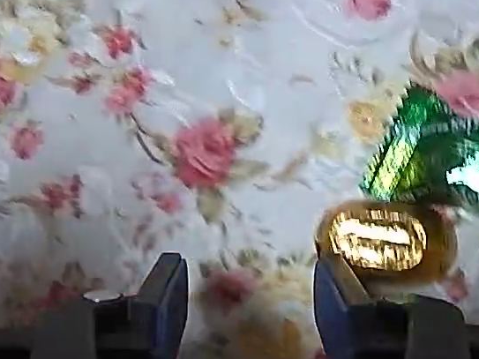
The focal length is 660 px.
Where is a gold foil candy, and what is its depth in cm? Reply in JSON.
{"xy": [385, 240], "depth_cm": 17.1}
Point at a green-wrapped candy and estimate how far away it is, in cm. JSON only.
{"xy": [434, 156], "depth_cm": 17.2}
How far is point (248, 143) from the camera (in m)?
0.20
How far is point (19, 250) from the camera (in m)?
0.22
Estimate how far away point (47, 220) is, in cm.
21.6
